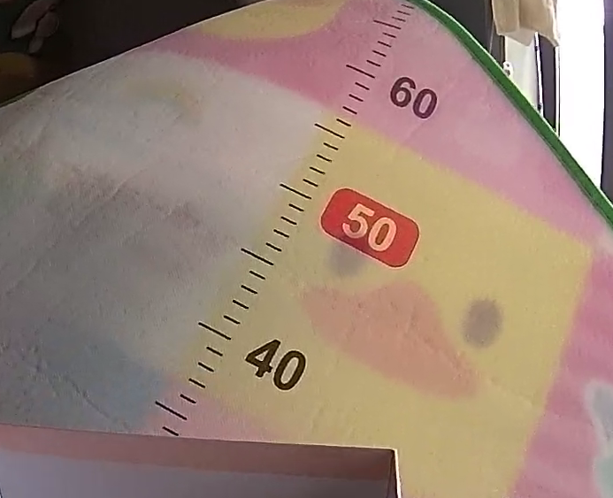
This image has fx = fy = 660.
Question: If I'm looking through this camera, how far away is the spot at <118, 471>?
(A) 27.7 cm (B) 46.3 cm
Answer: (A)

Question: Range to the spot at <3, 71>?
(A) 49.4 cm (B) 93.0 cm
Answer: (B)

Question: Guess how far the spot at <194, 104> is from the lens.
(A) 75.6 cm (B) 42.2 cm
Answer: (B)

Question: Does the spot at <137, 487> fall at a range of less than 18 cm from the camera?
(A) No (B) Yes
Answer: (A)

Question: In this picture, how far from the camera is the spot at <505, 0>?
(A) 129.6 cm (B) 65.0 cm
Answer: (A)

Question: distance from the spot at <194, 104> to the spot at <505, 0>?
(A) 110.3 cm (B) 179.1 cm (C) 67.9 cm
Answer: (A)

